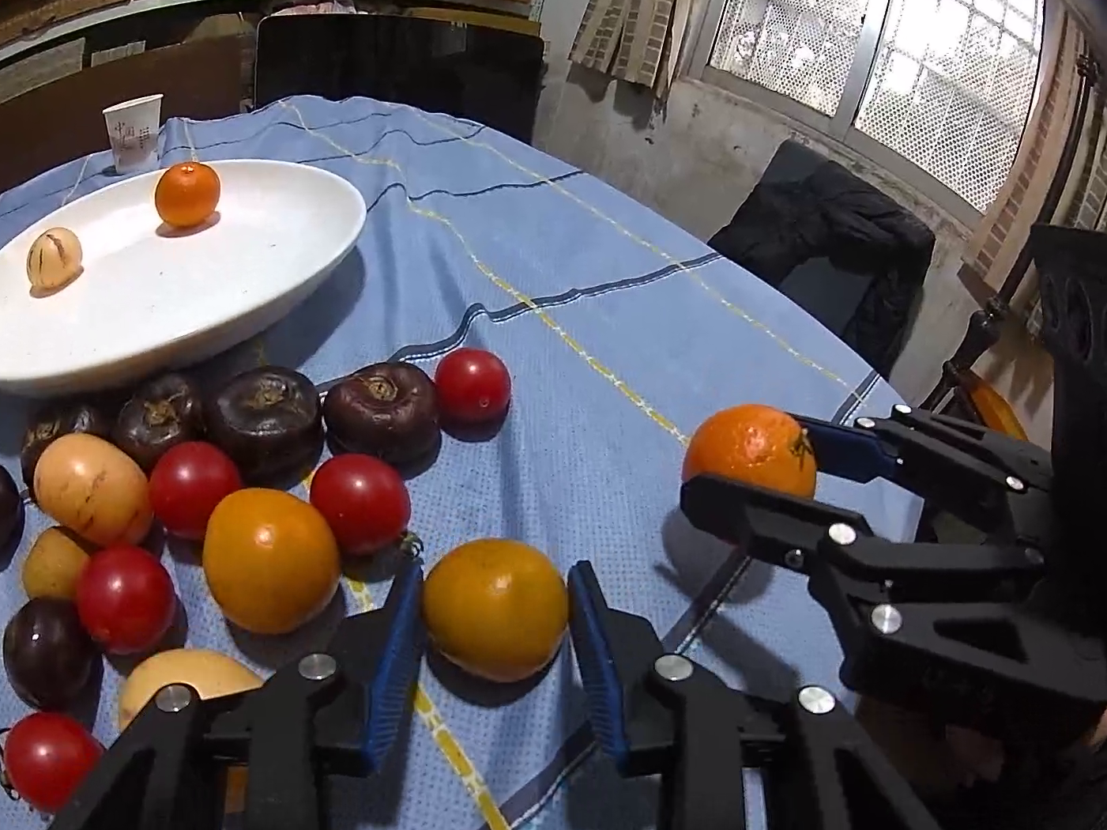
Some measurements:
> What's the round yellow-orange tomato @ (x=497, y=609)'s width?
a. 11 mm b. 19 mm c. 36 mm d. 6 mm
c. 36 mm
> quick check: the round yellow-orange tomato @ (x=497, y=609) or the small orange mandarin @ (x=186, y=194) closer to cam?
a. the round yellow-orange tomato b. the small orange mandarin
a. the round yellow-orange tomato
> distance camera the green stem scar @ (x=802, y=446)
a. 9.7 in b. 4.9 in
b. 4.9 in
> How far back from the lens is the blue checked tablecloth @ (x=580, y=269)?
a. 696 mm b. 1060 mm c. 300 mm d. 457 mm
c. 300 mm
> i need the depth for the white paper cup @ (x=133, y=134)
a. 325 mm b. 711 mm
a. 325 mm
